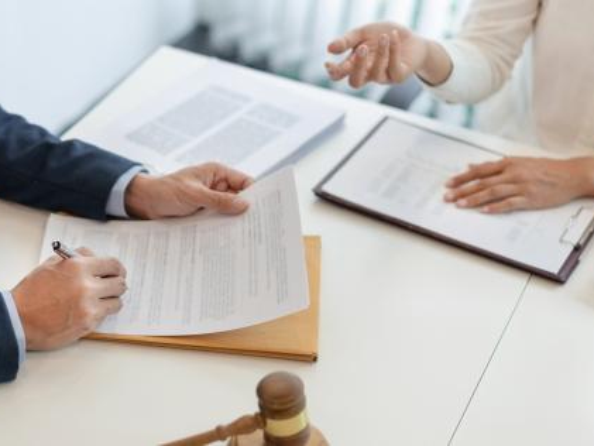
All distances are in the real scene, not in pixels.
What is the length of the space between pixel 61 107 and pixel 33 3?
0.39 m

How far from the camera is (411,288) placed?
48.8 inches

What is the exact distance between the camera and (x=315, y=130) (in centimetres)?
150

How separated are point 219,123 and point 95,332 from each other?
510 millimetres

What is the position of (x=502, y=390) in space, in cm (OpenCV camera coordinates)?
(24, 19, 111)

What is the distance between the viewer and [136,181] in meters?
1.29

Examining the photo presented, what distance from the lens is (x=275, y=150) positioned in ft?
4.75

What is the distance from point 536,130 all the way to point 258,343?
85 cm

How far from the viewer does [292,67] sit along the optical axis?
3.12 metres

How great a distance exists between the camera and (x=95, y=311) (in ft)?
3.53

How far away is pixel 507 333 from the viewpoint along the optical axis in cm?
119

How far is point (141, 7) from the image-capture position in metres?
2.94

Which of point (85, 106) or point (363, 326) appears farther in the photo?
point (85, 106)

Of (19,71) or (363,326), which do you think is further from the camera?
(19,71)

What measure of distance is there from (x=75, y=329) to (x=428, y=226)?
0.52 m

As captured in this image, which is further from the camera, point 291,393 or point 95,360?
point 95,360

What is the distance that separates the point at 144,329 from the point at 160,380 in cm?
7

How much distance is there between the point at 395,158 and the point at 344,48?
186 millimetres

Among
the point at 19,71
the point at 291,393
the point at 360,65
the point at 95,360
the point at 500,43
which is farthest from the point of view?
the point at 19,71

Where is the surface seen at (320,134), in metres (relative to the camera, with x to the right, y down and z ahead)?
(0.04, -0.14, 1.50)

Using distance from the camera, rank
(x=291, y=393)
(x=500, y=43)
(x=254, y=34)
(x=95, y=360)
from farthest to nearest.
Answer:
(x=254, y=34) > (x=500, y=43) > (x=95, y=360) > (x=291, y=393)

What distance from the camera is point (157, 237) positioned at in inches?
49.2

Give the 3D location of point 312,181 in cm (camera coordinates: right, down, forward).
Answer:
(2, -6, 142)
